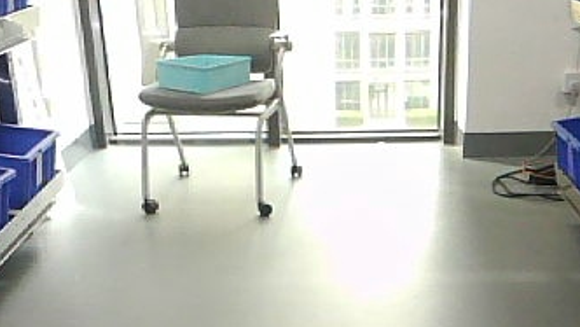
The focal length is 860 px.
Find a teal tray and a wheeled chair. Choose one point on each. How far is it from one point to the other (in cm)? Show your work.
Teal tray: pixel (203, 72), depth ≈ 313.7 cm
Wheeled chair: pixel (220, 34), depth ≈ 345.1 cm
Gap in the image plane ≈ 21.9 cm
Depth gap = 345.1 − 313.7 = 31.4 cm
Total distance = √(gap in the image plane² + depth gap²) = √(21.9² + 31.4²) = 38.3 cm
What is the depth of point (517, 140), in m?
3.821
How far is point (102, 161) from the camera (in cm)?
395.2
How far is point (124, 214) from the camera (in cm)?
323.1
